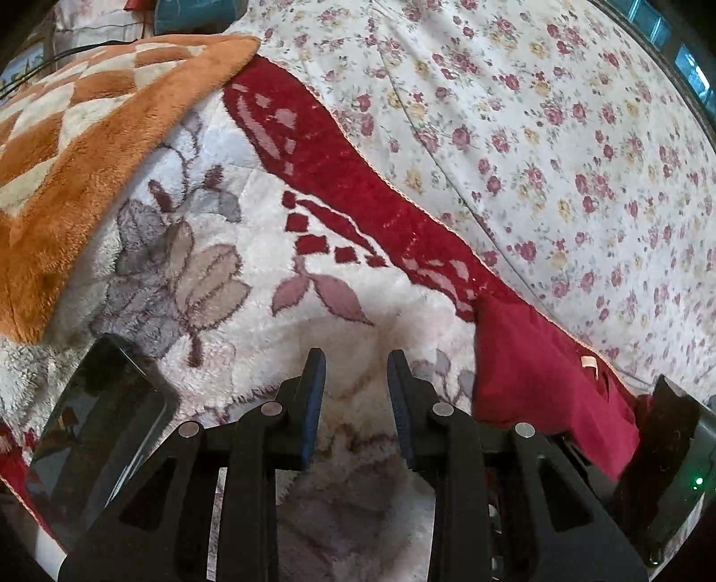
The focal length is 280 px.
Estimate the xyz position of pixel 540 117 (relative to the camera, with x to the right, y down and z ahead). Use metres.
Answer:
(0.250, -0.238, 0.249)

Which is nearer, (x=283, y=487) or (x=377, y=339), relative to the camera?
(x=283, y=487)

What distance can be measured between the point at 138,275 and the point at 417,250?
0.253m

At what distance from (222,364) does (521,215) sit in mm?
347

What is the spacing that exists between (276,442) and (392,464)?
0.088 metres

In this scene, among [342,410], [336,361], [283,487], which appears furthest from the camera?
[336,361]

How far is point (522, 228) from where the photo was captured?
11.51 inches

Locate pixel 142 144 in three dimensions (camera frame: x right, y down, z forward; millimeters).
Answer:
(-146, -103, 126)

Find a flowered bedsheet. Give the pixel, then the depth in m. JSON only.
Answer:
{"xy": [559, 134], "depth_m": 0.246}

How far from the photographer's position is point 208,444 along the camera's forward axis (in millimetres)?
65

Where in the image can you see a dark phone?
(94, 429)

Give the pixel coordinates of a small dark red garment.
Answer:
[542,379]

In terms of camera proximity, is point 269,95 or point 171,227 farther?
point 269,95

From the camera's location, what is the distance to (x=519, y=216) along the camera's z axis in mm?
288

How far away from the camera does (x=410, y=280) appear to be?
0.240 meters

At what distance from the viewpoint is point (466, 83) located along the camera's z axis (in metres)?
0.261

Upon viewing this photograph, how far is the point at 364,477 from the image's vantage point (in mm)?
118

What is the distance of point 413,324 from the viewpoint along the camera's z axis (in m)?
0.196

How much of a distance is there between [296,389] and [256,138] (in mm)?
215

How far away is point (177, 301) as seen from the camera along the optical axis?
0.532ft
